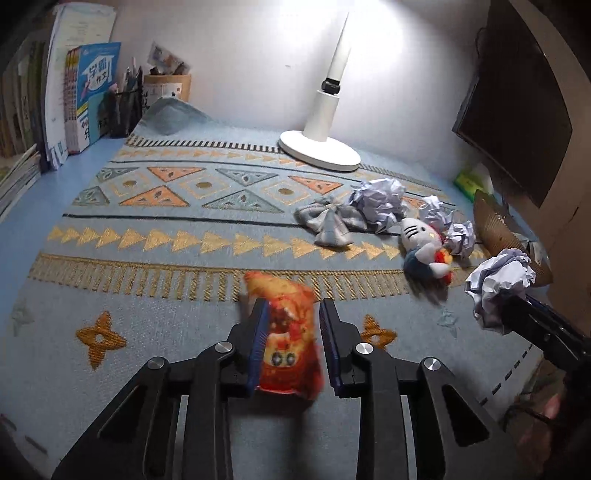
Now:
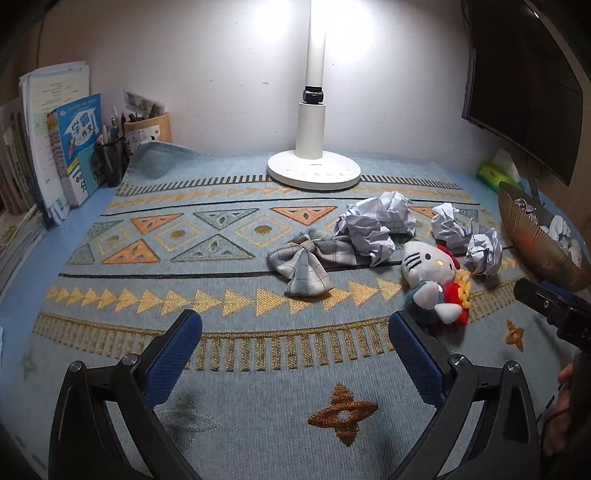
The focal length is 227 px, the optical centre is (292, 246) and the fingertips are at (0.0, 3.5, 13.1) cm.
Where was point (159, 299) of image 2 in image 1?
[197, 239]
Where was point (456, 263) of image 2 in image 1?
[441, 239]
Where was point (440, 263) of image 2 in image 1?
[432, 235]
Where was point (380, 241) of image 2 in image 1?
[385, 213]
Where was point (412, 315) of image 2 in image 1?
[411, 270]
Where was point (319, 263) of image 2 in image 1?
[341, 222]
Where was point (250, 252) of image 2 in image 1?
[278, 207]
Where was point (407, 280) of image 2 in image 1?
[405, 246]
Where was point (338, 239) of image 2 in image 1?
[353, 208]
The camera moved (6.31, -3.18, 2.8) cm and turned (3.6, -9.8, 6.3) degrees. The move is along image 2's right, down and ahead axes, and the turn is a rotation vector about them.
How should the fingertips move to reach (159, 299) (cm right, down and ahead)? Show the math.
Match in image 1: (197, 239)
Lens distortion: too large to triangulate
Depth by eye ≈ 16.4 cm
Right of the camera ≈ -11.2 cm
Down from the camera ≈ 4.5 cm
From the fingertips = (right, down, depth) − fingertips = (-11.2, 4.5, 16.4) − (0.0, 3.5, 13.1) = (-11.2, 1.0, 3.3) cm
Is that point where the fingertips would close? no
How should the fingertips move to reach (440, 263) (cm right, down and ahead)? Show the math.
Match in image 1: (432, 235)
Lens distortion: too large to triangulate
Depth by eye ≈ 15.7 cm
Right of the camera ≈ 12.1 cm
Down from the camera ≈ 1.5 cm
From the fingertips = (right, down, depth) − fingertips = (12.1, 1.5, 15.7) − (0.0, 3.5, 13.1) = (12.1, -2.0, 2.6) cm
Is that point where the fingertips would close? no
